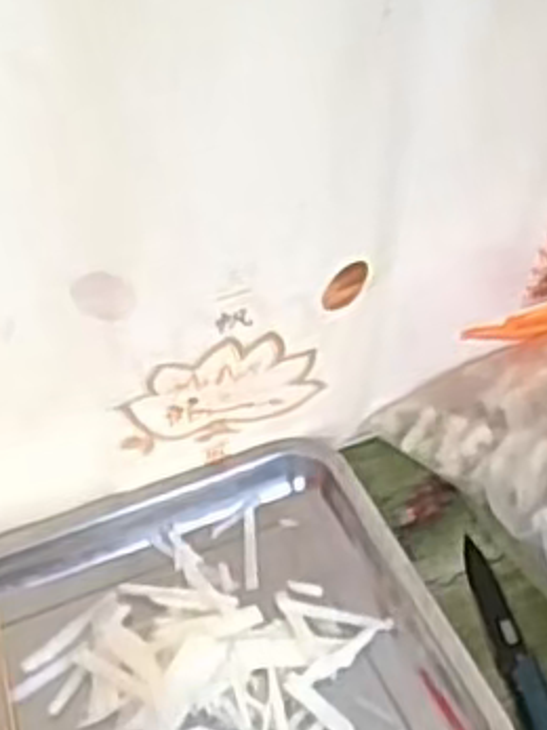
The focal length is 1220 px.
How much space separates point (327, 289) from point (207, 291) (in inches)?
3.11

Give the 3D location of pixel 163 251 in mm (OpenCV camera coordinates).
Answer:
(-55, -57, 610)

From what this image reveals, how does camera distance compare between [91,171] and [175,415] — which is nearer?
[91,171]

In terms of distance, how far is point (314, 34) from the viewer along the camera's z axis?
1.794 feet

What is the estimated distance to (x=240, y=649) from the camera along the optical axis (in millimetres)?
713

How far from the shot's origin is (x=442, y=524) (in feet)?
2.630

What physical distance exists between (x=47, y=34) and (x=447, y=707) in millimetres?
437

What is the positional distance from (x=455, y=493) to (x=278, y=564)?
12.9 centimetres

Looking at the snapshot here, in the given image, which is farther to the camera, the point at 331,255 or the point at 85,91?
the point at 331,255

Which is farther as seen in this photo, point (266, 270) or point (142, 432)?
point (142, 432)

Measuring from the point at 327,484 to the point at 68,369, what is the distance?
0.202 meters

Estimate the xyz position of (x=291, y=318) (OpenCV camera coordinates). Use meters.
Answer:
(0.010, -0.026, 0.693)

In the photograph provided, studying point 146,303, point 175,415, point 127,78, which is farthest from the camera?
point 175,415

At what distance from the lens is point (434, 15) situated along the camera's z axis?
593 millimetres

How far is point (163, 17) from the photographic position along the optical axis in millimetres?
504

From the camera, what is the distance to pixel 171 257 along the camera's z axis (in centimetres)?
61.3

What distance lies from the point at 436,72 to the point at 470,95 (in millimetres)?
38

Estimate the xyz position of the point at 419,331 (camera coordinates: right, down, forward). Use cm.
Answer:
(9.5, -2.2, 80.7)

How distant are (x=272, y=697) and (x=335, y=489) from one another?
150 mm

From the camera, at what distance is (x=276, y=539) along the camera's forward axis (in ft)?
2.567

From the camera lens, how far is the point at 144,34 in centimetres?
50.9

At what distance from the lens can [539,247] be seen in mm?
782

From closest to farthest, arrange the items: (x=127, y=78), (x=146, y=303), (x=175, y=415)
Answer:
1. (x=127, y=78)
2. (x=146, y=303)
3. (x=175, y=415)
